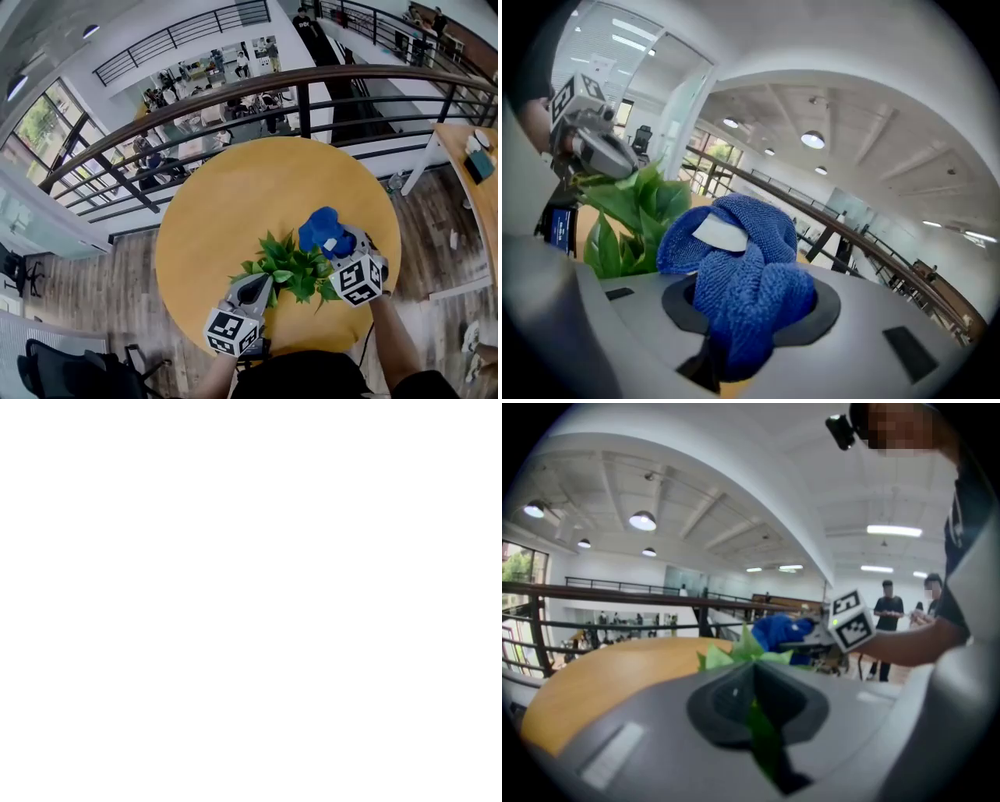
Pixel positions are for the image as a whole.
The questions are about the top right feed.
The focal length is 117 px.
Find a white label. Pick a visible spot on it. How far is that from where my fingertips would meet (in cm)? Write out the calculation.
Where the fingertips would meet: pixel (744, 256), depth ≈ 10.7 cm
White label: pixel (720, 231), depth ≈ 7.3 cm
Ahead = object depth - fingertip depth = 7.3 - 10.7 = -3.4 cm
Right of the fingertips ≈ -1.3 cm
Down from the fingertips ≈ -3.4 cm
Distance = √(ahead² + right² + down²) = √((-3.4)² + (-1.3)² + (-3.4)²) = 5.0 cm
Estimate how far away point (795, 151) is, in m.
5.356
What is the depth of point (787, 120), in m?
3.830
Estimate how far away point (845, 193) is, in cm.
475.0
